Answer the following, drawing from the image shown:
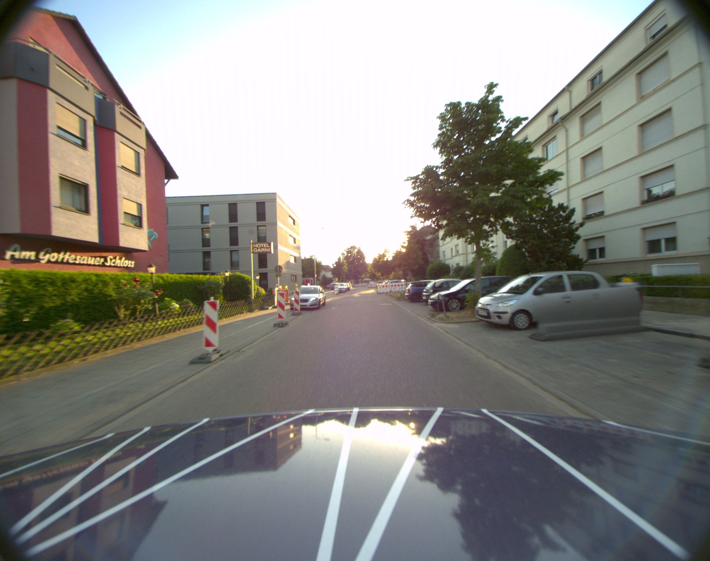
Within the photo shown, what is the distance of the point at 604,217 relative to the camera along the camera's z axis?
16.7 metres

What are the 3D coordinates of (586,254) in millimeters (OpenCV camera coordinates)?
(16910, -2117, 18325)

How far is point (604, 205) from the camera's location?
1692 cm

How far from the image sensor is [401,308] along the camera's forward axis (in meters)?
14.8

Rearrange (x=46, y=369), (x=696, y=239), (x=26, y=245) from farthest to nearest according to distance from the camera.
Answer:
(x=696, y=239), (x=26, y=245), (x=46, y=369)

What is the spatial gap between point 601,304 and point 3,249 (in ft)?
61.7

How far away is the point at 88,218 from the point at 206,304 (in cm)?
637

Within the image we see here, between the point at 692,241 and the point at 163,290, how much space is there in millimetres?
25666

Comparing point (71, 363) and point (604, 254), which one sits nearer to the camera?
point (71, 363)

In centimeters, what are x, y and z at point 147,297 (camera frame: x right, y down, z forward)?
(-750, 49, 896)

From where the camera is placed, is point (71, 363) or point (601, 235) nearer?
point (71, 363)

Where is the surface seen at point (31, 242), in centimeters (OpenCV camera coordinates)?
(-1269, -161, 972)

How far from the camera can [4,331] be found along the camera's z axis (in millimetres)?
6411

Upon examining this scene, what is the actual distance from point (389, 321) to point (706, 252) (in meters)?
15.7

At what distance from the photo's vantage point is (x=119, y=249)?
478 inches

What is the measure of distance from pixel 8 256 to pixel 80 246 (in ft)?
6.88

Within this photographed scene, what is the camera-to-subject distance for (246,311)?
14.3 meters

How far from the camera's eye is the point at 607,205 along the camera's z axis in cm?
1651

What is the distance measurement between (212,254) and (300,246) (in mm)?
13965

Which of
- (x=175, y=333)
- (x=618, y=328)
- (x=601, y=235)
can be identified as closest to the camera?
(x=618, y=328)

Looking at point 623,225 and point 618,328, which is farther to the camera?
point 623,225

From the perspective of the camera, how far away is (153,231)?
51.8 feet

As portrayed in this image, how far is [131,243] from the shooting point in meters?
12.7
